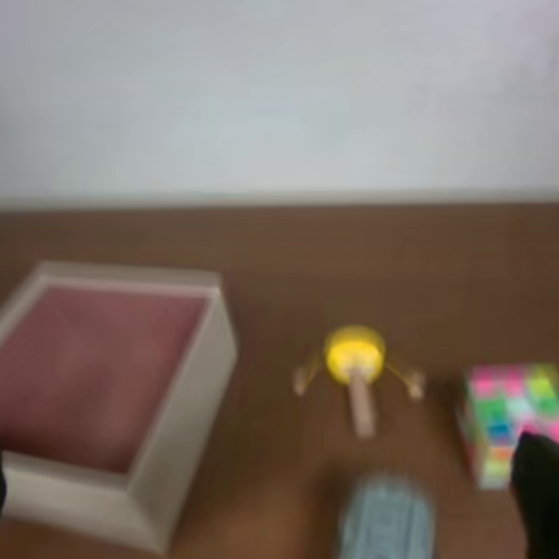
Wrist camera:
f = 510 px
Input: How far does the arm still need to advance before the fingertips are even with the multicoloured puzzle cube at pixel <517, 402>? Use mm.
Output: That'd be 209mm.
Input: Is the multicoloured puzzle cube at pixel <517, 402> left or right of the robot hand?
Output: Right, that's it.
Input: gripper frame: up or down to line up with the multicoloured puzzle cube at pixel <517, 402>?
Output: It's down.
